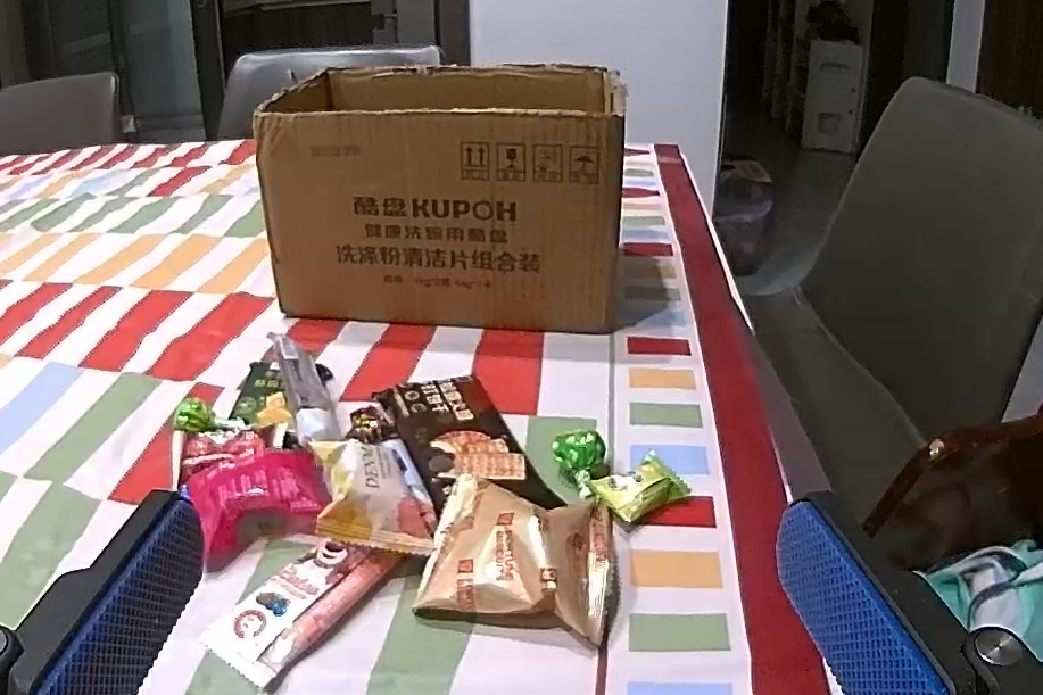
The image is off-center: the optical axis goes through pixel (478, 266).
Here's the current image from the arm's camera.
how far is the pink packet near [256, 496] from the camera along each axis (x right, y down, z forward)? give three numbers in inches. [-4.1, 3.7, 11.5]
